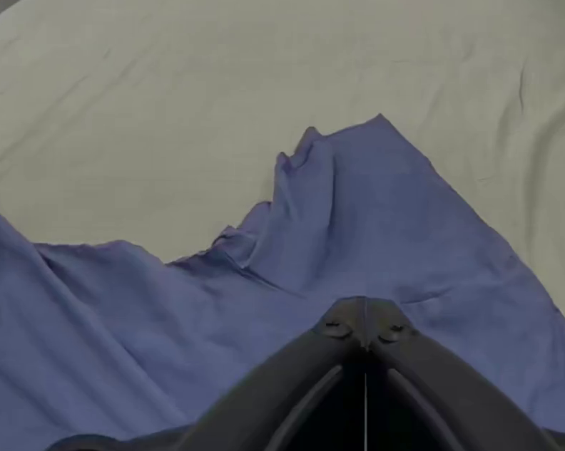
Query: Depth of the surface at x=28, y=243 from the viewer in centimeters?
Result: It's 37.5cm away.
Query: Distance of the surface at x=424, y=17 from the lens in centimeters?
Result: I'd estimate 58.4cm.
Query: Depth to the surface at x=515, y=153, please. Report lengths in centimeters.
Result: Around 36.1cm.
Query: Roughly how far is the surface at x=28, y=243 from the surface at x=515, y=153 in the actual scene in centimeters?
Result: About 50.6cm, straight-line.
